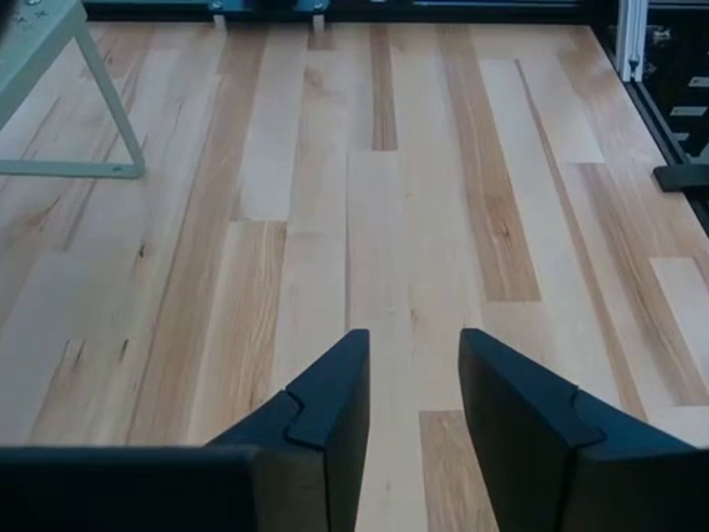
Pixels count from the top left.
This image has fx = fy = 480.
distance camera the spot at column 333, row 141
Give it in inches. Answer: around 16.5 in
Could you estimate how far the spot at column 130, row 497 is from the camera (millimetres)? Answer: around 37 mm
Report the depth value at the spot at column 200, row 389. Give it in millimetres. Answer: around 287 mm
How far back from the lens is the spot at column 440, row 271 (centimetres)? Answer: around 33.6 cm
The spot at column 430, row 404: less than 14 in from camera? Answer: yes
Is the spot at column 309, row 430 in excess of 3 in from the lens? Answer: no
